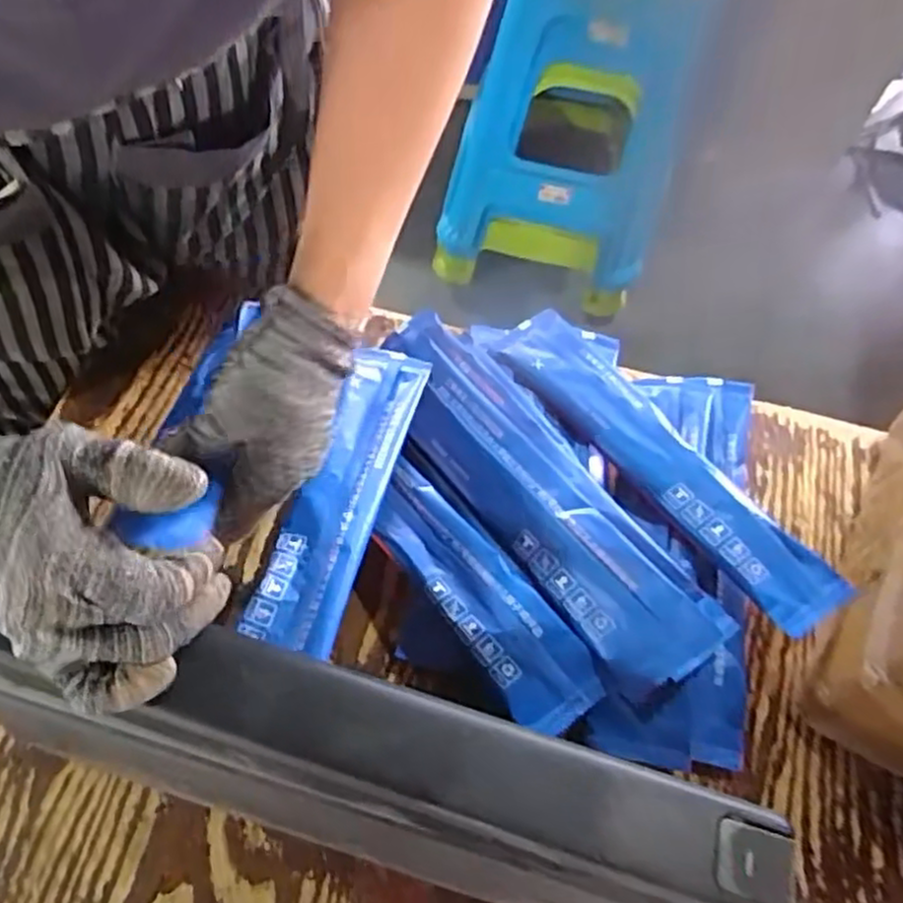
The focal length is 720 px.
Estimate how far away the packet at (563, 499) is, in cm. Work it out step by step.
Edge pixels: (391, 337), (690, 675)
Actual size ~ 28.9 cm
Apparent size = sqrt((690 - 391)**2 + (675 - 337)**2) = 451 px
Depth = focal length * actual size / apparent size = 720 * 28.9 / 451 = 46.1 cm
